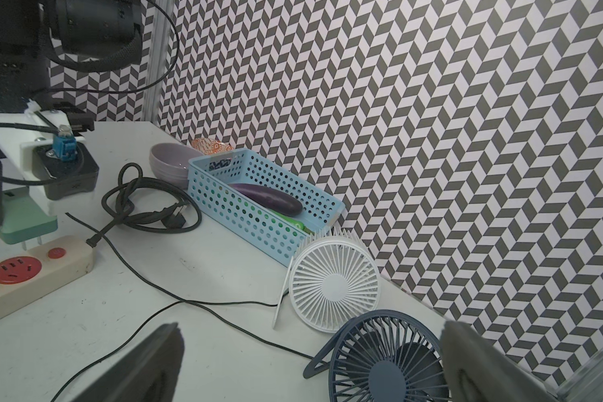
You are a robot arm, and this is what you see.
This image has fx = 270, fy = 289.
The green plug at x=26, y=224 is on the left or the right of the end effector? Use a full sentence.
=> To grasp the green plug at x=26, y=224, the jaws have to slide left.
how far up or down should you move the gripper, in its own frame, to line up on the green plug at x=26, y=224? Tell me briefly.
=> Shift 78 mm down.
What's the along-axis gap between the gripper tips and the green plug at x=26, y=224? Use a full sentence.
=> The fingertips would come level with the green plug at x=26, y=224 after a forward move of 165 mm.
